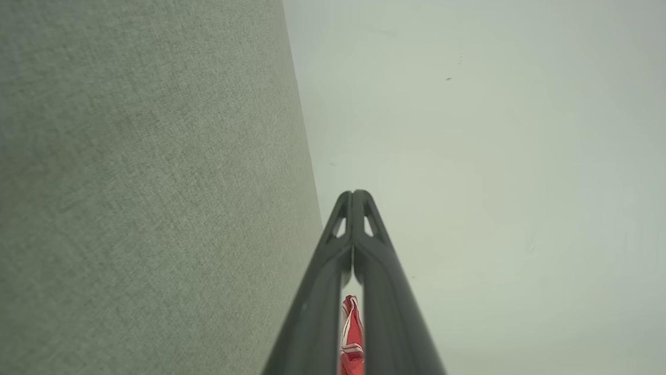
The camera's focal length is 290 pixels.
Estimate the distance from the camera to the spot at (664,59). 38.1 cm.
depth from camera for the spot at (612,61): 39.8 cm.
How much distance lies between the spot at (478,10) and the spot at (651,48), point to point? 26.5 cm.
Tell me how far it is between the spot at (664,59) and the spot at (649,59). 2.3 cm.
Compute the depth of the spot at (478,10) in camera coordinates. 41.4 cm.
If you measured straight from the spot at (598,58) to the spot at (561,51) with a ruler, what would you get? 5.5 cm.
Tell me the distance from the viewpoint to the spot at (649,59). 38.6 cm.
